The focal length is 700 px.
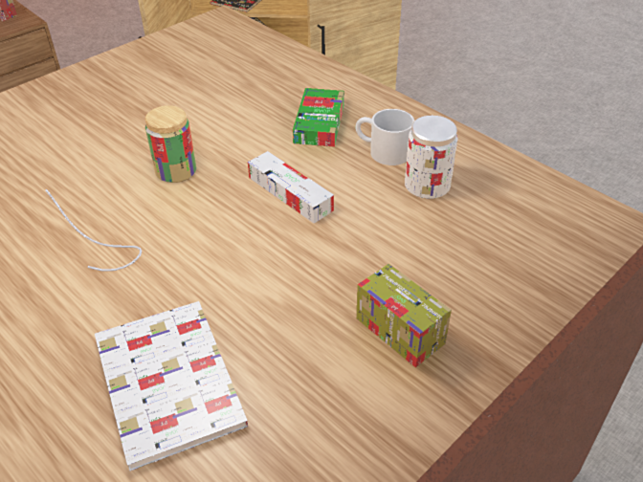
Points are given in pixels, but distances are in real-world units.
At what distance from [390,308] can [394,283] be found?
1.96 inches

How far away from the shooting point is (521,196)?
1305 mm

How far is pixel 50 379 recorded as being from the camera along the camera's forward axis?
1.02 m

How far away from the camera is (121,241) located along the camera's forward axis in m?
1.23

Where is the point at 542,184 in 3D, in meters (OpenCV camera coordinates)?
(0.426, -0.110, 1.332)

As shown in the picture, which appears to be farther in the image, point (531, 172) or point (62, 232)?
point (531, 172)

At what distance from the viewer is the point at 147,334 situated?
105.4 cm

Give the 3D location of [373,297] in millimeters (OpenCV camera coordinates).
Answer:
(77, 83, 1019)

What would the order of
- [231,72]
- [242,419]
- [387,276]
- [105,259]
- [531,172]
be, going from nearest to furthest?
1. [242,419]
2. [387,276]
3. [105,259]
4. [531,172]
5. [231,72]

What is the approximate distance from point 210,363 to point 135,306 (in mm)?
185

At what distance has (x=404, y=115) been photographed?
1380 mm

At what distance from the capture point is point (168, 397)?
972 mm

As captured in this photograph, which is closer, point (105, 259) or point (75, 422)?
point (75, 422)

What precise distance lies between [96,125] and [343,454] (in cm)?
92.1

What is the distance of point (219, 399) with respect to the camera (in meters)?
0.97

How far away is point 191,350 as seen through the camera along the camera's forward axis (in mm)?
1030

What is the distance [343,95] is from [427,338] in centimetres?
70.5
